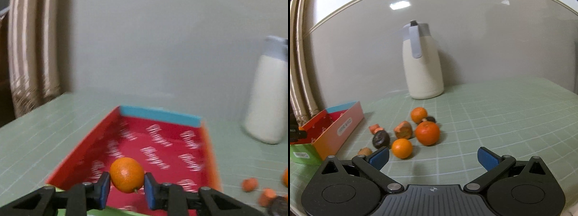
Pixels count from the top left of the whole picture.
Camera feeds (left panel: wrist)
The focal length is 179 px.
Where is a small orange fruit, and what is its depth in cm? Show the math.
Location: (127, 174)
Endpoints: (123, 157), (132, 192)
Span in the image = √((132 - 123)² + (192 - 157)²) = 36 px
Physical span ≈ 3.0 cm
Distance from the camera = focal length × physical span / span in the image = 179 × 3.0 / 36 = 14.9 cm
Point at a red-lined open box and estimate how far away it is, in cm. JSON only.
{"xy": [161, 144], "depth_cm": 32.9}
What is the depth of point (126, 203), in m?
0.207
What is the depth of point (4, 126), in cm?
37.0
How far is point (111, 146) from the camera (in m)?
0.316
